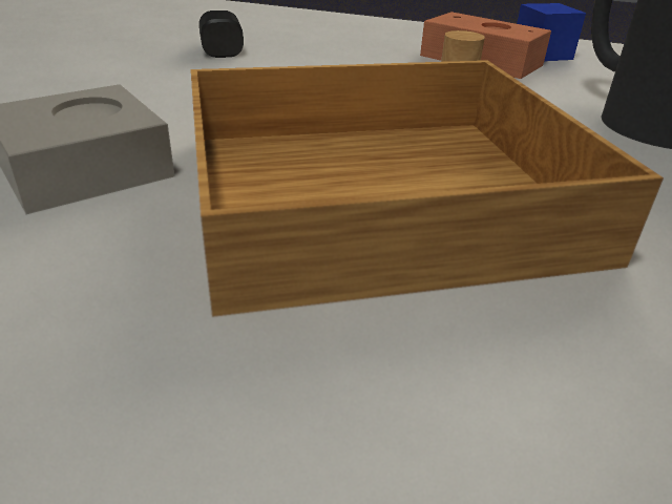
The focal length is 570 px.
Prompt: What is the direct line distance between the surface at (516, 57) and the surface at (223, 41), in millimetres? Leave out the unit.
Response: 211

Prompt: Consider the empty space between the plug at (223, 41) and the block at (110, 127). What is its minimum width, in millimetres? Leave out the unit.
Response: 140

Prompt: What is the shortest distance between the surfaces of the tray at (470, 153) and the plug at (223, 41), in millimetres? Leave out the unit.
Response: 151

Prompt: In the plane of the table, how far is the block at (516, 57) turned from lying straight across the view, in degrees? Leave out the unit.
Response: 37

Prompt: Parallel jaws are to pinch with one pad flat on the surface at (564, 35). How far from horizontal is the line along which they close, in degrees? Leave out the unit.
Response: 0

